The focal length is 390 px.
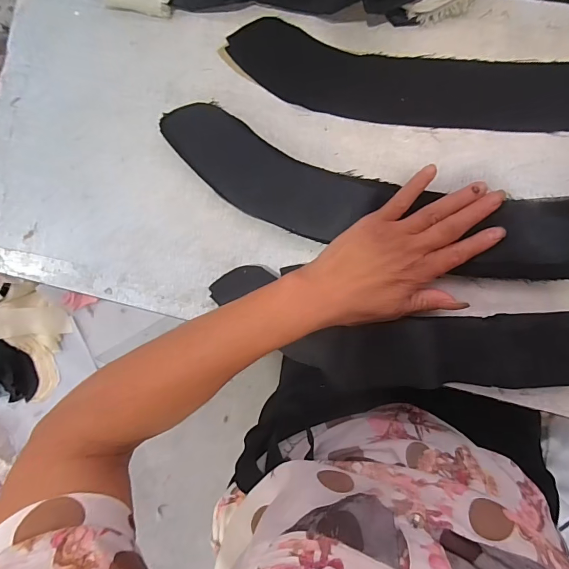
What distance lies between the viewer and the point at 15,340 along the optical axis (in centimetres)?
87.4

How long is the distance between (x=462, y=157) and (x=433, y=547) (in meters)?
0.291

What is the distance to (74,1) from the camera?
1.318 ft

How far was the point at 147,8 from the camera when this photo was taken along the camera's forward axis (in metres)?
0.381

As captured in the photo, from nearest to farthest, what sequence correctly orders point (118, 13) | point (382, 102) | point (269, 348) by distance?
point (269, 348) → point (382, 102) → point (118, 13)

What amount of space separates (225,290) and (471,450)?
0.296 m

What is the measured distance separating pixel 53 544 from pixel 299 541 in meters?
0.123

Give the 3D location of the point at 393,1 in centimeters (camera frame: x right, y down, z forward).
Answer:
(9.1, -23.4, 31.6)

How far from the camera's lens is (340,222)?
32.3 centimetres

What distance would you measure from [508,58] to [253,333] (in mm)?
314

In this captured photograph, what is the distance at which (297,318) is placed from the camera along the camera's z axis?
29.1 centimetres

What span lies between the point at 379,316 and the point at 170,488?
768 millimetres

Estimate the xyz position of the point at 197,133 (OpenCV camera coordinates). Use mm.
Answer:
(-77, -137, 366)

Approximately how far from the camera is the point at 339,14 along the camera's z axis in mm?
349

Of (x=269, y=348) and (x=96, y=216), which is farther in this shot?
(x=96, y=216)

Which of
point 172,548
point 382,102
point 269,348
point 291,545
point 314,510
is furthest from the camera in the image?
point 172,548

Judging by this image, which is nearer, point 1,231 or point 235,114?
point 235,114

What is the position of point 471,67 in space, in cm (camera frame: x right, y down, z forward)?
(16.2, -18.8, 32.4)

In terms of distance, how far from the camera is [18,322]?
2.858 ft

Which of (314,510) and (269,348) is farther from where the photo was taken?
(269,348)

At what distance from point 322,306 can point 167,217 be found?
0.601 ft

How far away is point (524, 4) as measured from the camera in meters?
0.313

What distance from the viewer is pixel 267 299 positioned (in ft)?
0.958
